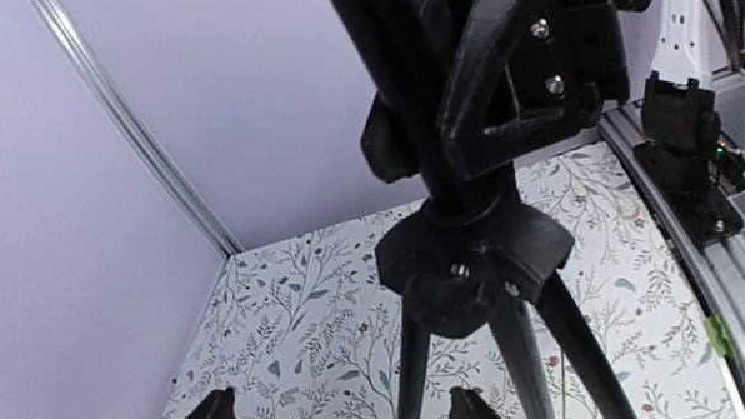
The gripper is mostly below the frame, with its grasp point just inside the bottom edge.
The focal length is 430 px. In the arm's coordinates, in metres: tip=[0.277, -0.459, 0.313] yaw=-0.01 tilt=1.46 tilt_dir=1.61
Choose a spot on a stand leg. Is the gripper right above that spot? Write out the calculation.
Stand leg: at (558, 307)
Spot straight below the gripper: below the picture
Error right in the picture ≈ 0.061 m
Error up in the picture ≈ 0.032 m
Picture right, in the arm's axes = (cos(yaw), sin(yaw)) = (cos(-0.01), sin(-0.01)) = (1.000, -0.010)
Picture up, in the arm's axes = (-sin(yaw), cos(yaw)) = (0.010, 1.000)
Move = error right × picture right + error up × picture up = 0.061 × (1.000, -0.010) + 0.032 × (0.010, 1.000) = (0.061, 0.031) m
Target = tip + move = (0.277, -0.459) + (0.061, 0.031) = (0.338, -0.428) m
Length of the move = √(0.061² + 0.031²) = 0.068 m
Lined up (within 0.02 m)? 0.068 ≥ 0.02, so no
